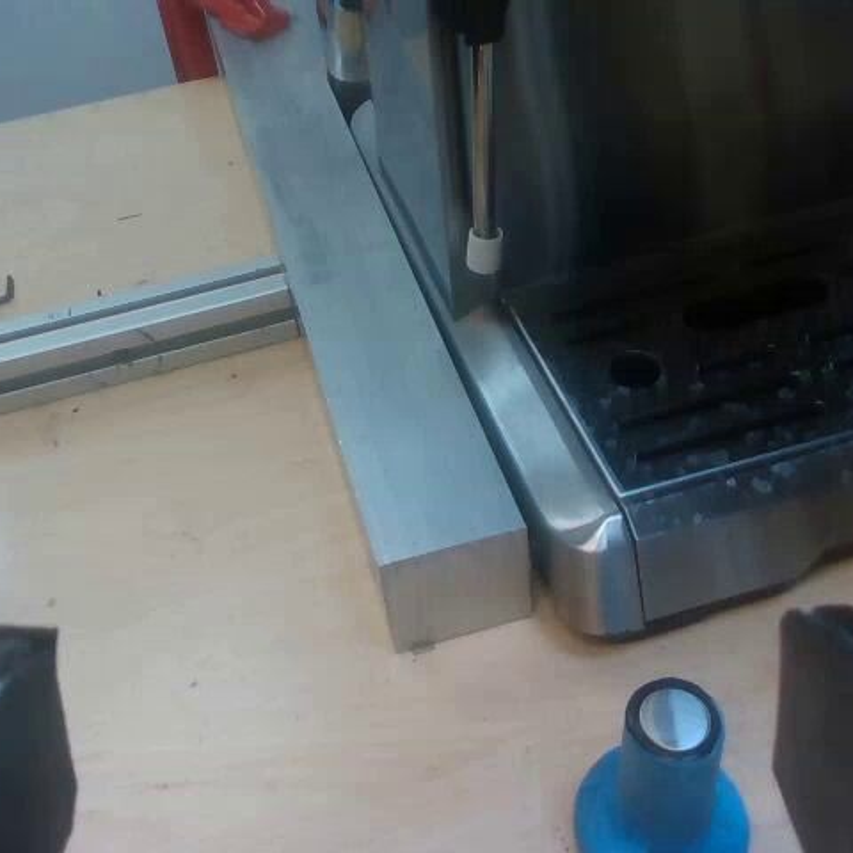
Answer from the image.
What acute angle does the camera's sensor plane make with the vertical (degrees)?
Around 45°.
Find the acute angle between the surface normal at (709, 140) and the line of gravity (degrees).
Around 89°.
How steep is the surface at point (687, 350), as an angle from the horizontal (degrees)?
Around 0°.
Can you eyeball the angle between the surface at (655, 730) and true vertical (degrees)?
Around 79°.
